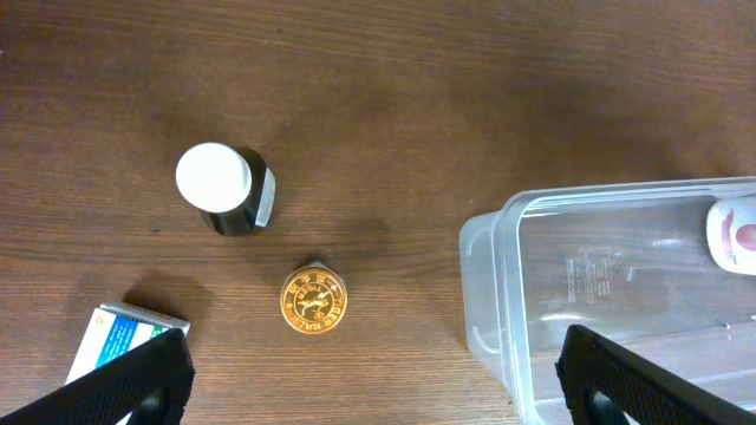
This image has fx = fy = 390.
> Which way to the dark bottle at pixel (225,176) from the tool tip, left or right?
left
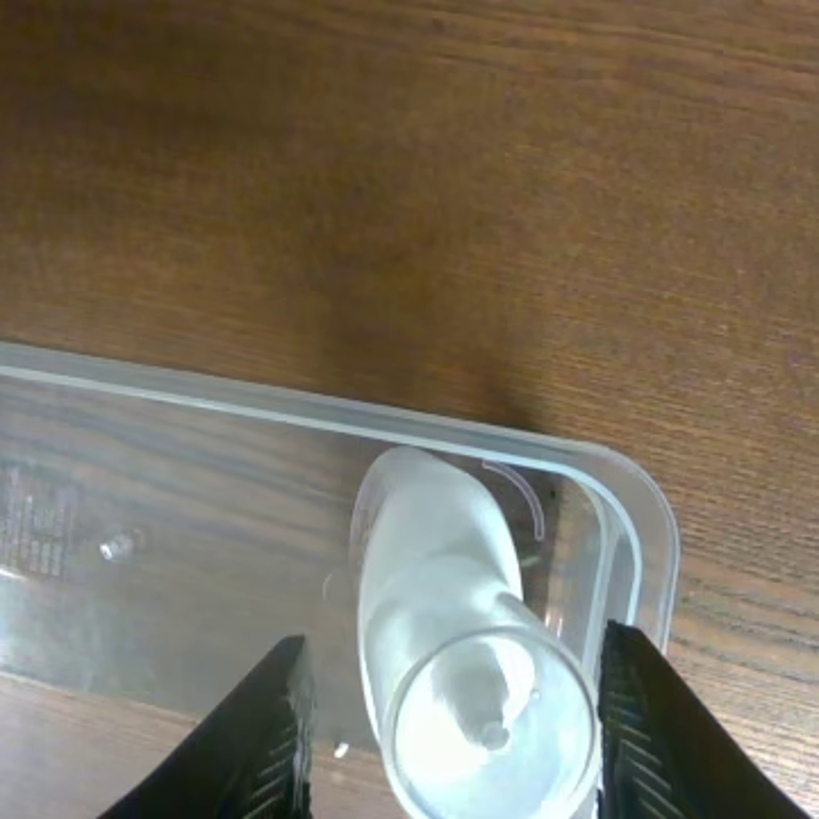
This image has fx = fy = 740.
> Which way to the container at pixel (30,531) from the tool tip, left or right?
left
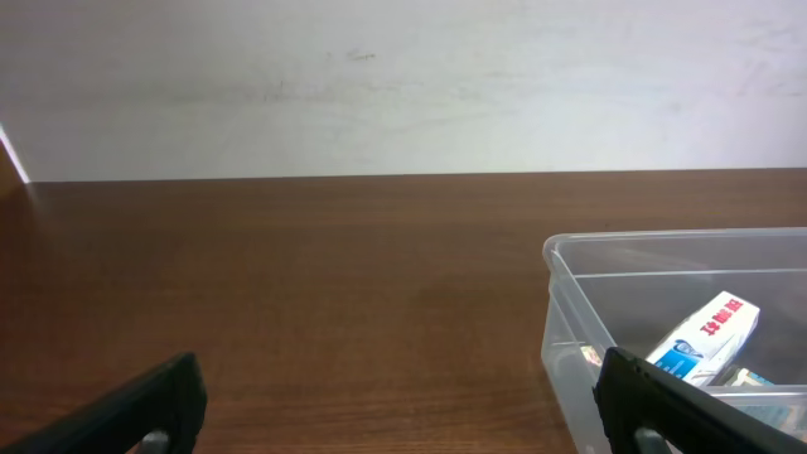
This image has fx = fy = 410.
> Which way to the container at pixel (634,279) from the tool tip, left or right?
right
